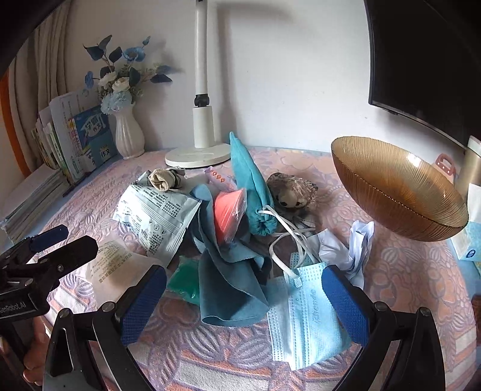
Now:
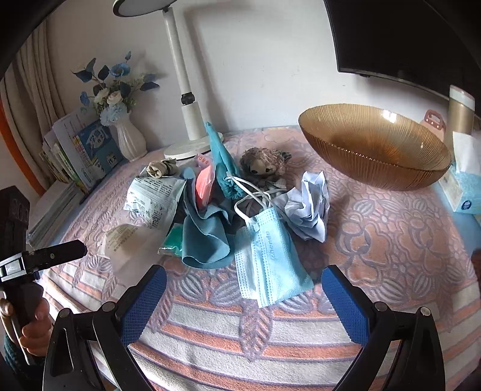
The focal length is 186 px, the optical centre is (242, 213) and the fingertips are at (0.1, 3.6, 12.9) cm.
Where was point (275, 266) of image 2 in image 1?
[317, 329]
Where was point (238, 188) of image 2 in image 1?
[271, 224]
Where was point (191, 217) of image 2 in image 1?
[211, 255]
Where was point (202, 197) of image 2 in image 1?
[225, 230]
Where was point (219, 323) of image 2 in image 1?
[243, 388]
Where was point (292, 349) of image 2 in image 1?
out of view
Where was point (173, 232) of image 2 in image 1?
[182, 271]
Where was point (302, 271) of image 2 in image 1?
[344, 334]
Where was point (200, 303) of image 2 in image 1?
[218, 364]
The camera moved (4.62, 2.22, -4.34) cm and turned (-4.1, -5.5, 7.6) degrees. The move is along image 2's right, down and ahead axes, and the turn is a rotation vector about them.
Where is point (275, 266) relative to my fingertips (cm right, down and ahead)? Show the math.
Same point in image 1: (317, 329)
Lens distortion: too large to triangulate
Depth by eye ≈ 14.9 cm
Right of the camera ≈ 2.7 cm
Down from the camera ≈ 4.4 cm
Offset = (right, down, depth) - fingertips = (2.7, 4.4, 14.9) - (0.1, 3.6, 12.9) = (2.6, 0.8, 2.0) cm
Between the fingers? no
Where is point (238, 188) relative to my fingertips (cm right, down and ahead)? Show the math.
Same point in image 1: (271, 224)
Lens distortion: small
With the camera's turn undone = (271, 224) rotated by (4.1, 5.5, -7.6) degrees = (290, 206)
Shift in x = 290 - 238 = 52 px
Pixels from centre = 290 - 242 = 48 px
Depth = (focal length × move right - pixels from centre × move ahead) / shift = (186 × 4.62 - 48 × (-4.34)) / 52 = (859.32 - (-208.32)) / 52 = 1067.64 / 52 = 20.5 cm
Right of the camera = (x - centre x) × depth / focal length = (238 - 242) × 20.5 / 186 = -0.4 cm
Down from the camera = (y - centre y) × depth / focal length = (188 - 213) × 20.5 / 186 = -2.8 cm
Offset = (right, down, depth) - fingertips = (-0.4, -2.8, 20.5) - (0.1, 3.6, 12.9) = (-0.5, -6.4, 7.6) cm
Between the fingers? no
